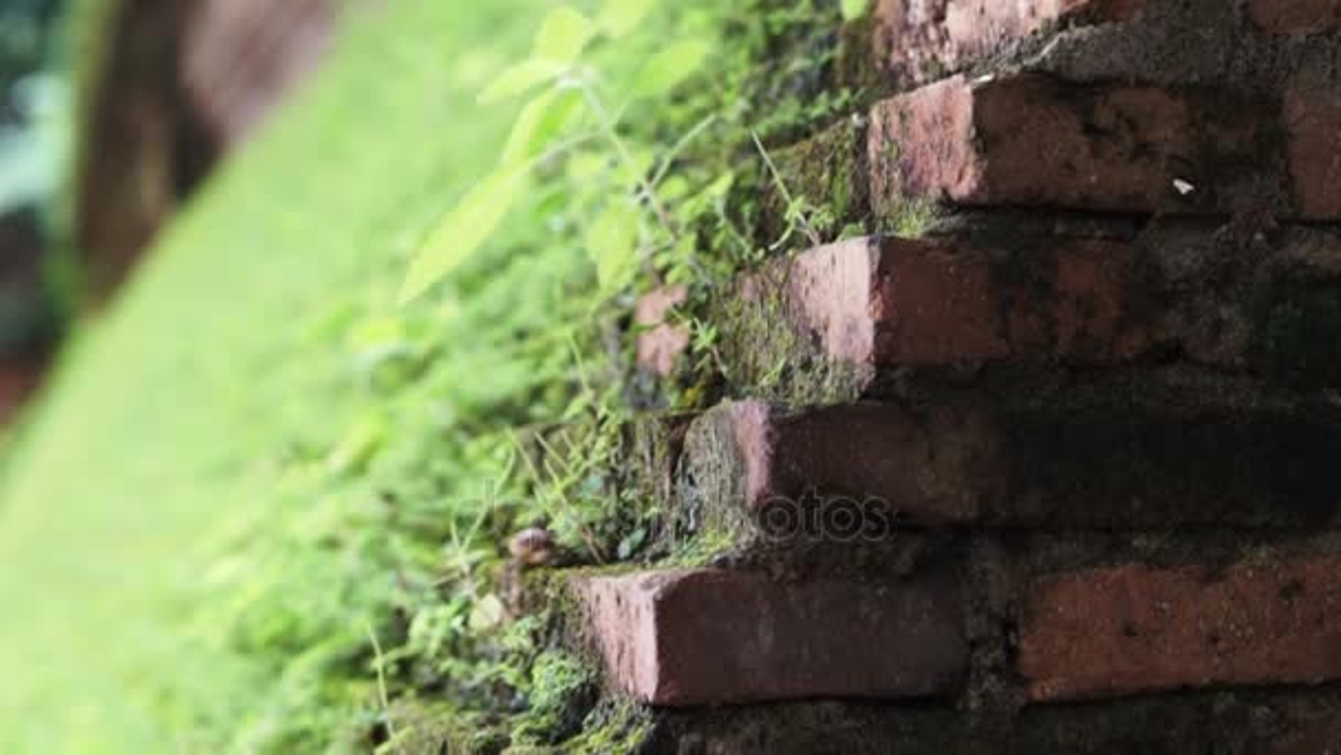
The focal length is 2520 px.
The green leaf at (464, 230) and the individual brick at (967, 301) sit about 23.2 cm from each other.
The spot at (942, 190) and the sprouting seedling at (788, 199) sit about 12.0 cm from each other.
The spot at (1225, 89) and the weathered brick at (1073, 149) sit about 7.5 cm from each other.
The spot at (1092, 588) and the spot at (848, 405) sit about 13.0 cm from each other.
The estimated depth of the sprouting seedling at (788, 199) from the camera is 116.5 cm.
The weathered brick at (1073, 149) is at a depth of 105.2 cm.
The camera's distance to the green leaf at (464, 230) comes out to 112.6 cm.
